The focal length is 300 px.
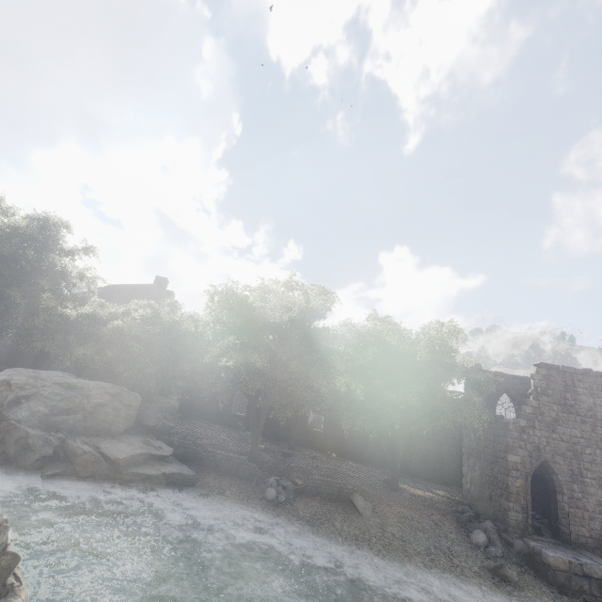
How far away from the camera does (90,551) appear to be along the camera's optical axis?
31.8ft

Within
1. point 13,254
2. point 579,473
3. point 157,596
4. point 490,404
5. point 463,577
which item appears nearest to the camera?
point 157,596

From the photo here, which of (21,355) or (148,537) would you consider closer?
(148,537)

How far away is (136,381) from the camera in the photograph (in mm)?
35750

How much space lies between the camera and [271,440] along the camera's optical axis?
2781cm

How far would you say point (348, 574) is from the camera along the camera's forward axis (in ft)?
37.6

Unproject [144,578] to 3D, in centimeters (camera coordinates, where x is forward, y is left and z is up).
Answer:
(936, 487, -861)

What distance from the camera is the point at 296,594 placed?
396 inches

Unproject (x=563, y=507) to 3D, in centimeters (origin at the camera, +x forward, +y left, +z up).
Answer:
(1666, -1455, -1143)

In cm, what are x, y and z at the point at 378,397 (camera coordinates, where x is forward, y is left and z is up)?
(2162, -558, -693)

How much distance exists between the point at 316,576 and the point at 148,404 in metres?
13.6

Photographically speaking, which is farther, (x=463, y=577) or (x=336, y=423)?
(x=336, y=423)

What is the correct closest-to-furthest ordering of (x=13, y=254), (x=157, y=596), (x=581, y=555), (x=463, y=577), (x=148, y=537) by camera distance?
(x=157, y=596) < (x=148, y=537) < (x=463, y=577) < (x=581, y=555) < (x=13, y=254)

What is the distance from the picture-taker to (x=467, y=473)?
21859mm

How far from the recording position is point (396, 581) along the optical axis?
1166cm

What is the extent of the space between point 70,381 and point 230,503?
9.95 m

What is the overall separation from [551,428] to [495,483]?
4.72 meters

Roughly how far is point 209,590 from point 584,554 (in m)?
18.6

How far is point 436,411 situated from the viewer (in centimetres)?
2028

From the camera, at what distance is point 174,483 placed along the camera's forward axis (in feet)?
46.3

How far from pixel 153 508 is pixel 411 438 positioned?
84.3 feet

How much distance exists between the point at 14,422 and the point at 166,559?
8085 millimetres

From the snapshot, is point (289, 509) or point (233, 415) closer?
point (289, 509)
